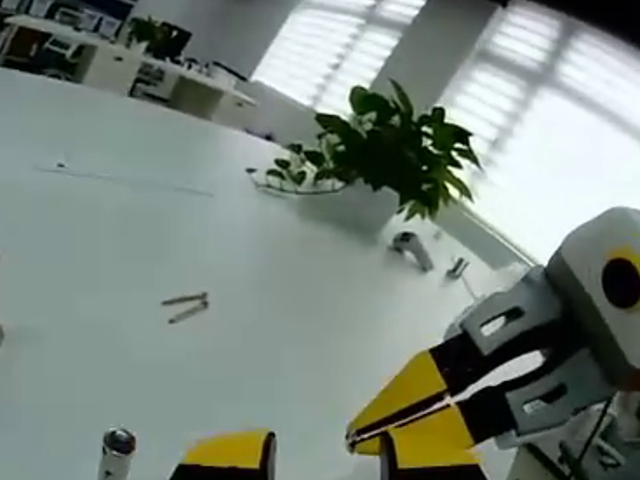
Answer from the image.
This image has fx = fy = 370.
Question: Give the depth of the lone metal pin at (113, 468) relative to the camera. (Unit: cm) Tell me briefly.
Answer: From the lens, the lone metal pin at (113, 468) is about 11.0 cm away.

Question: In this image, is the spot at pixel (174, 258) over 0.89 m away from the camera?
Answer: No.

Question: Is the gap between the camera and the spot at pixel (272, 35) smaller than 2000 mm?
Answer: No.

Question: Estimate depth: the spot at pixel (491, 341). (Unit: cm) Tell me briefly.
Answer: Relative to the camera, the spot at pixel (491, 341) sits at a depth of 15.1 cm.

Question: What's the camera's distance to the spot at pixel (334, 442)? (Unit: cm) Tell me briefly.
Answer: Relative to the camera, the spot at pixel (334, 442) sits at a depth of 25.3 cm.

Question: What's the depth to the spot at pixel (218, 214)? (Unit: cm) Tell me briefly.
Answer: Measured from the camera, the spot at pixel (218, 214) is 51.9 cm away.

